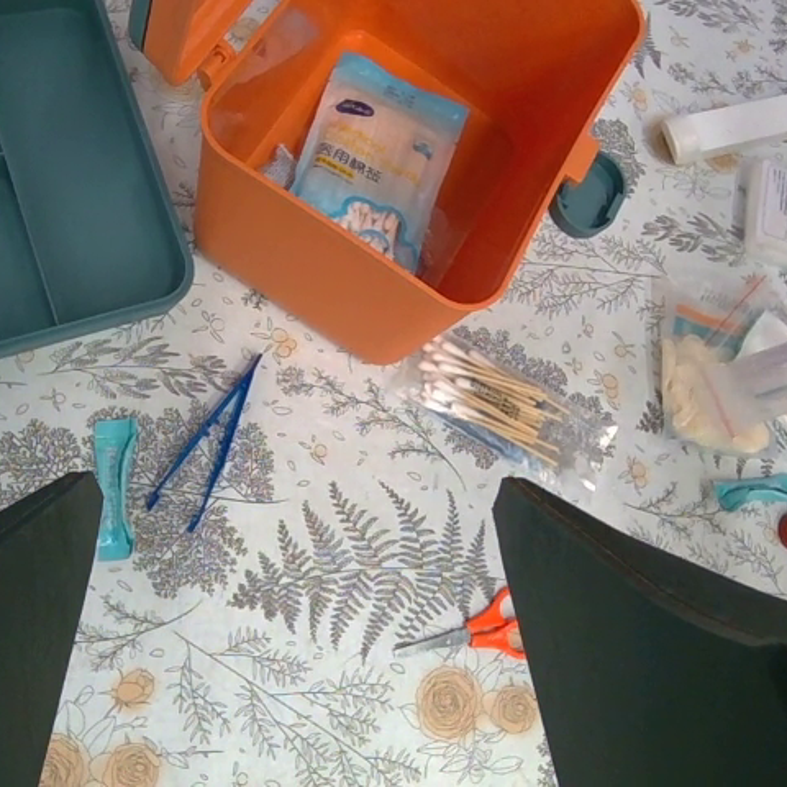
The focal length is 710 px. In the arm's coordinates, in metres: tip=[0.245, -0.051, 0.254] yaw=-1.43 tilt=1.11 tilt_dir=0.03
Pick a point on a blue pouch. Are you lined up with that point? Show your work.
Blue pouch: at (386, 127)
Where the gripper would land if lowered straight down: (205, 537)
Error right in the image ≈ 0.102 m
Error up in the image ≈ 0.253 m
Image right, in the arm's axes = (cos(yaw), sin(yaw)) = (cos(-1.43), sin(-1.43)) = (0.140, -0.990)
Image up, in the arm's axes = (-sin(yaw), cos(yaw)) = (0.990, 0.140)
Move = error right · image right + error up · image up = 0.102 · (0.140, -0.990) + 0.253 · (0.990, 0.140) = (0.265, -0.066) m
Goal = tip + move = (0.245, -0.051) + (0.265, -0.066) = (0.510, -0.117) m
Length of the move = √(0.265² + (-0.066)²) = 0.273 m
Lined up (within 0.02 m)? 0.273 ≥ 0.02, so no
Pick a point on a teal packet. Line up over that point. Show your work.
Teal packet: at (115, 433)
Where the gripper would land if lowered straight down: (205, 537)
Error right in the image ≈ -0.051 m
Error up in the image ≈ 0.055 m
Image right, in the arm's axes = (cos(yaw), sin(yaw)) = (cos(-1.43), sin(-1.43)) = (0.140, -0.990)
Image up, in the arm's axes = (-sin(yaw), cos(yaw)) = (0.990, 0.140)
Move = error right · image right + error up · image up = -0.051 · (0.140, -0.990) + 0.055 · (0.990, 0.140) = (0.047, 0.058) m
Goal = tip + move = (0.245, -0.051) + (0.047, 0.058) = (0.292, 0.007) m
Length of the move = √(0.047² + 0.058²) = 0.075 m
Lined up before the move (within 0.02 m)? 0.075 ≥ 0.02, so no
